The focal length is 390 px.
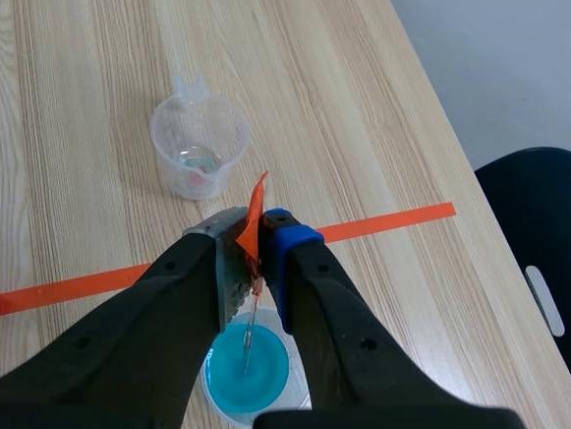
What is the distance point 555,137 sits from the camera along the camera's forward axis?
3.261ft

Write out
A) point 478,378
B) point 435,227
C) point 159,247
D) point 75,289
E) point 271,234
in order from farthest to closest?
point 435,227 → point 478,378 → point 159,247 → point 75,289 → point 271,234

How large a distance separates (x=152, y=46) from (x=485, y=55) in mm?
771

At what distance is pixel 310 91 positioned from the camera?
1.779 ft

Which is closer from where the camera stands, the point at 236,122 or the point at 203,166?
the point at 236,122

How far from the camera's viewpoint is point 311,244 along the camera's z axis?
0.101 m

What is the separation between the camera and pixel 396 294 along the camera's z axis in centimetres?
46.4

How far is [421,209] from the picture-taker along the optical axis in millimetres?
519

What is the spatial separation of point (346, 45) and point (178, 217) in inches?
14.91

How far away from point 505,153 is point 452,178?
69.6 cm

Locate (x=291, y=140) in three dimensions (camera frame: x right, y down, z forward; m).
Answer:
(0.008, -0.098, 0.506)

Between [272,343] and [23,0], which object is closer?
[272,343]

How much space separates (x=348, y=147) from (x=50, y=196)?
0.360 metres

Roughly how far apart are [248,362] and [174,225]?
0.165 metres

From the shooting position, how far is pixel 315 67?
0.562 meters

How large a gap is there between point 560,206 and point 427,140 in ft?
0.702

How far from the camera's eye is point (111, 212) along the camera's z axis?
0.413 m

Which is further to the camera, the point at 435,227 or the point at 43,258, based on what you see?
the point at 435,227

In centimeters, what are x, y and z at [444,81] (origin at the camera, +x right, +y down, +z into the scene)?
(41.5, -34.8, 98.5)

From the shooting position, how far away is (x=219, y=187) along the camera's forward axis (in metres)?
0.428

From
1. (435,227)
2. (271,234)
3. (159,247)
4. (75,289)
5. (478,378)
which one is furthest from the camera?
(435,227)

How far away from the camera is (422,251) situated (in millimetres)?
495

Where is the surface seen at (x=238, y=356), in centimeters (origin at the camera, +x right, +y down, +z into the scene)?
(-4.7, 14.1, 38.2)
